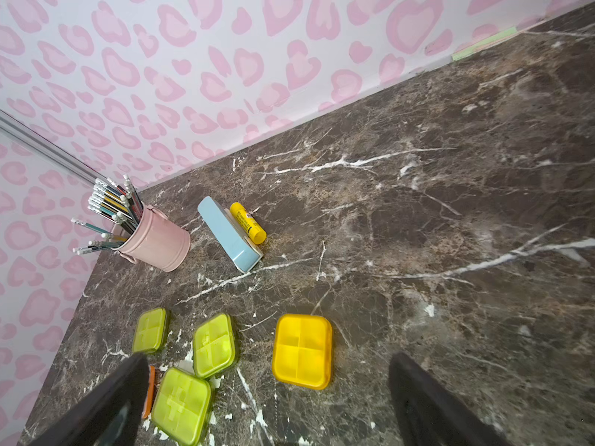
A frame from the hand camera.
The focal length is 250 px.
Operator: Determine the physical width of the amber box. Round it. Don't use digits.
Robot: seven centimetres
